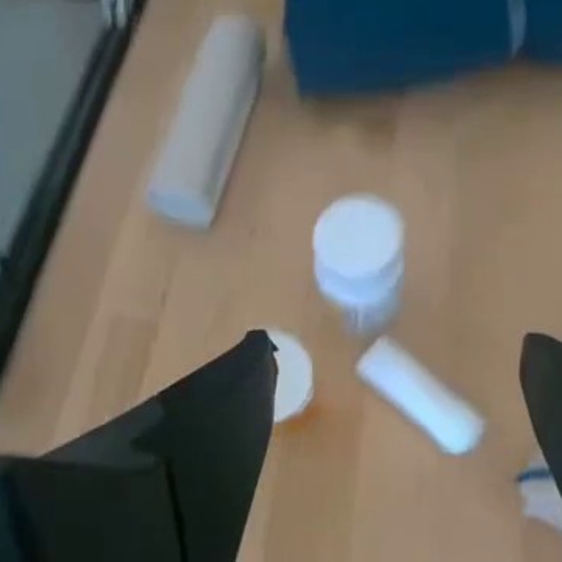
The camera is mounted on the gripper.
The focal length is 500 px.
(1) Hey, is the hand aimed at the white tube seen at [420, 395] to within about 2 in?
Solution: no
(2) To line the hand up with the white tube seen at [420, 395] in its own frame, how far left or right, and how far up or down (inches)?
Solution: The gripper should go 1.1 in right and 4.3 in down.
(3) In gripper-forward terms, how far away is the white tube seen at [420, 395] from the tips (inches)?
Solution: 6.0 in along the approach axis.
